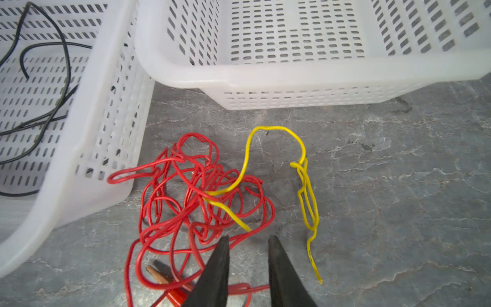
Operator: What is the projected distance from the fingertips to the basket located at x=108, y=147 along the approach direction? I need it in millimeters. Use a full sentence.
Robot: Depth-wise, along the approach, the basket located at x=108, y=147 lies in front of the fingers by 60 millimeters.
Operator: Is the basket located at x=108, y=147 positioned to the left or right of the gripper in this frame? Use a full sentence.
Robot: To center on the basket located at x=108, y=147, the arm must translate left.
